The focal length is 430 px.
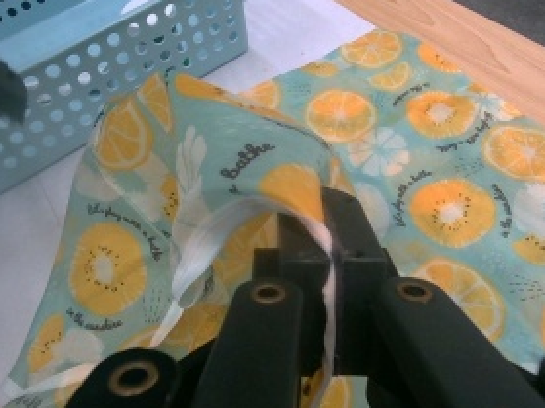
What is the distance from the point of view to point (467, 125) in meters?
0.287

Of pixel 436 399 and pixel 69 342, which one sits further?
pixel 69 342

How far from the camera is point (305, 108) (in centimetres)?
31.6

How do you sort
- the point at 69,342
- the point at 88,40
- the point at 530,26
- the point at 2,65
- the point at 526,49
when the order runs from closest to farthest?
the point at 2,65 < the point at 69,342 < the point at 88,40 < the point at 526,49 < the point at 530,26

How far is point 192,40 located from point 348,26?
0.464 ft

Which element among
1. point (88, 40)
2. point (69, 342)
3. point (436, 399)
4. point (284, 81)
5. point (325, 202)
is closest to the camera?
point (436, 399)

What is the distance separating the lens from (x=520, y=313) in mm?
221

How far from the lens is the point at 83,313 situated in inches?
8.85

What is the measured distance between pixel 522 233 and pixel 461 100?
10.8 centimetres

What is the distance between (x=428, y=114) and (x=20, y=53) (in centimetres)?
37.7

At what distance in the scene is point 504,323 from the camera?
219 mm

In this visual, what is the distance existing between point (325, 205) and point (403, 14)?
36.6 centimetres

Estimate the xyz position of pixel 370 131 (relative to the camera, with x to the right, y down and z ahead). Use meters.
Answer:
(0.069, -0.051, 0.300)

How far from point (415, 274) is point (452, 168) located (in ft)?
0.260

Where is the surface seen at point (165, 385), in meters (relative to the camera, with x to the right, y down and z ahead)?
(-0.014, 0.024, 0.056)

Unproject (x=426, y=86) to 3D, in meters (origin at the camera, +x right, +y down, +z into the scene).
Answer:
(0.115, -0.087, 0.313)

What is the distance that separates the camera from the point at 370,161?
28.7cm

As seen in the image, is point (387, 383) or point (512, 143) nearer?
point (387, 383)

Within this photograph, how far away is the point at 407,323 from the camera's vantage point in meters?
0.064

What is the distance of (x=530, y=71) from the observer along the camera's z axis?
34.2 centimetres

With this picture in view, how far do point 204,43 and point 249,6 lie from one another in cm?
10.0

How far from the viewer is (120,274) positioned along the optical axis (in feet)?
0.733

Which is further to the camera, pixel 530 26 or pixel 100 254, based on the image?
pixel 530 26
